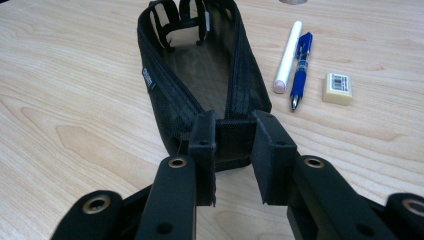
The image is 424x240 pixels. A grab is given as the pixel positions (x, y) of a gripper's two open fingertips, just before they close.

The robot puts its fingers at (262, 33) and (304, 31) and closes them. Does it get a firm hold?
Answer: No

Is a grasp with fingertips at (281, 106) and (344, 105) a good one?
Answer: No

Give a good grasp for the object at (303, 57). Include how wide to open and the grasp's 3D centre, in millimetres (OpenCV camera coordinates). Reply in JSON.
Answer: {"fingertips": [[273, 57], [317, 64]], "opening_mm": 50, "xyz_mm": [97, -69, 254]}

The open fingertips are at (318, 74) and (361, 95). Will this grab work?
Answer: Yes

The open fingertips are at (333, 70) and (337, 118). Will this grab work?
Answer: Yes

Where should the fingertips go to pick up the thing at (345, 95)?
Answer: [[310, 87], [359, 95]]

